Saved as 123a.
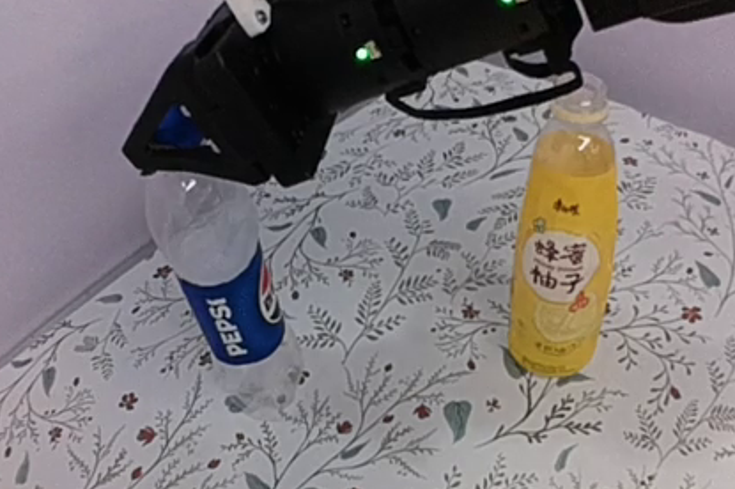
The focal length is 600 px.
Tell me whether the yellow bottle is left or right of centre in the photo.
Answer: right
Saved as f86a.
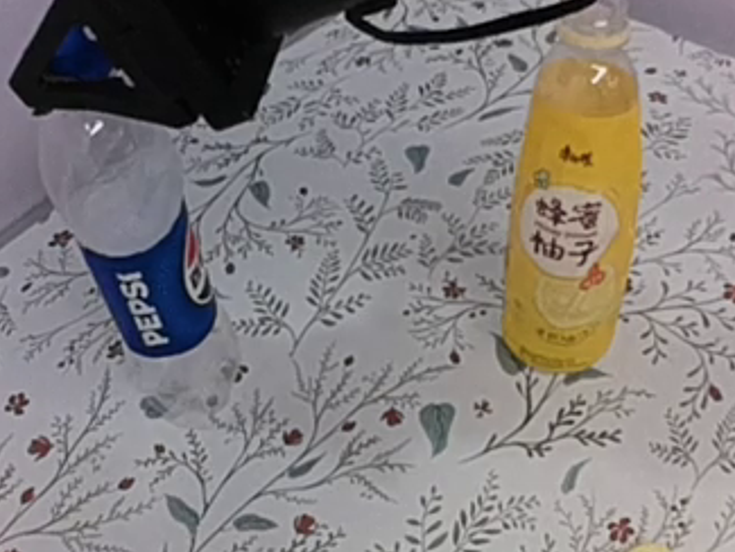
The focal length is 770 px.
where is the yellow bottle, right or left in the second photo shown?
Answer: right
